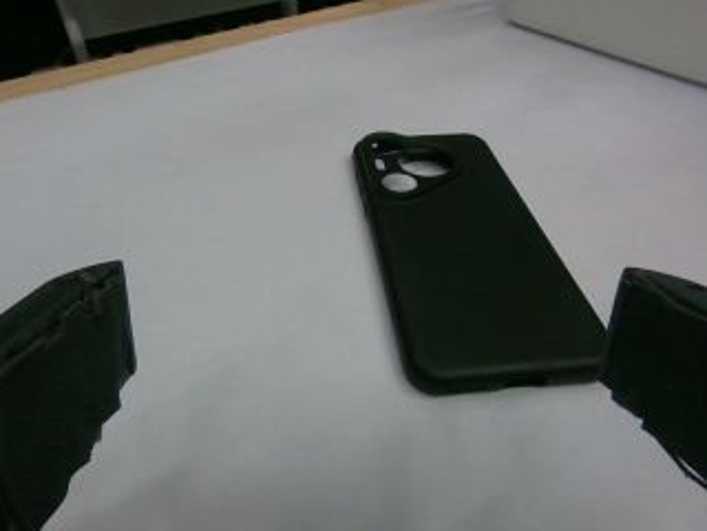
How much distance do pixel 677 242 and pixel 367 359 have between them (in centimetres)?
16.5

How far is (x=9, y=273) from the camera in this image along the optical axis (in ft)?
0.673

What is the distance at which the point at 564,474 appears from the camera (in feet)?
0.500

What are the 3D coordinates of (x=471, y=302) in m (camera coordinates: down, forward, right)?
(0.014, 0.190, 0.046)

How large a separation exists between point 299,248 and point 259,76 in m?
0.202

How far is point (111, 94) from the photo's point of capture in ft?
1.106

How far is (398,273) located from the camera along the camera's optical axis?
0.655 ft

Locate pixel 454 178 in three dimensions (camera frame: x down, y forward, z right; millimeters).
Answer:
(-45, 250, 51)

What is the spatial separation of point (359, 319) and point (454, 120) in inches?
7.12

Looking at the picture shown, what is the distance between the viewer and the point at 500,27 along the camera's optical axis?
0.448m

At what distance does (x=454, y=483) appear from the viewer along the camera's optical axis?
0.148m

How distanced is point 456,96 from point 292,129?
12.2 cm

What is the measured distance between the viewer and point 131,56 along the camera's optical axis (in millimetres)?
439

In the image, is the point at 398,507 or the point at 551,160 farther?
the point at 551,160

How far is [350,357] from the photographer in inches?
7.10

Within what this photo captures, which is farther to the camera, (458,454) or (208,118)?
(208,118)

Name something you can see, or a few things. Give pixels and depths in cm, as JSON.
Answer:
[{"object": "black phone case", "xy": [471, 266], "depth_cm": 20.4}]

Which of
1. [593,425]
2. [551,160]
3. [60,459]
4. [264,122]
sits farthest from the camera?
[264,122]
